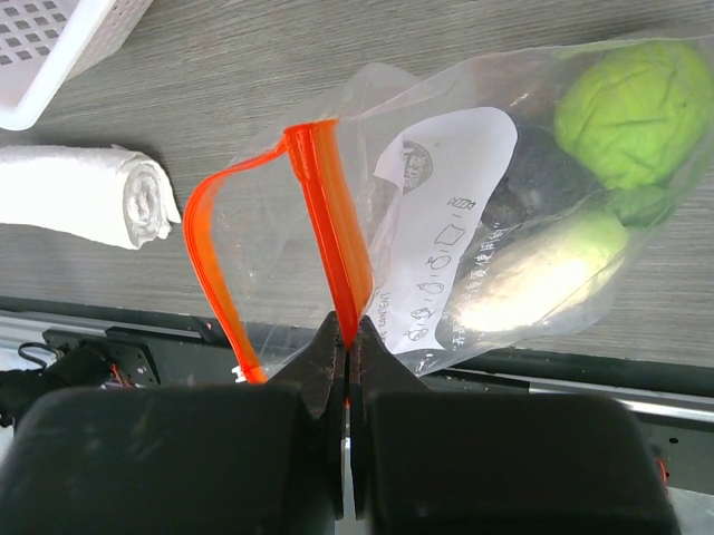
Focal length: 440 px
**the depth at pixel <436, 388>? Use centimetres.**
About 41.1 centimetres

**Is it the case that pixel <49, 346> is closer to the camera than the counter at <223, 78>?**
No

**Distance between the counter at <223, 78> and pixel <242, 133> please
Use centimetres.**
About 4.2 centimetres

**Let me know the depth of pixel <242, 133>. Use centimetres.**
About 35.0 centimetres

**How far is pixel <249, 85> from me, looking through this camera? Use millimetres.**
About 327 millimetres

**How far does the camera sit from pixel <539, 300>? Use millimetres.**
About 305 millimetres

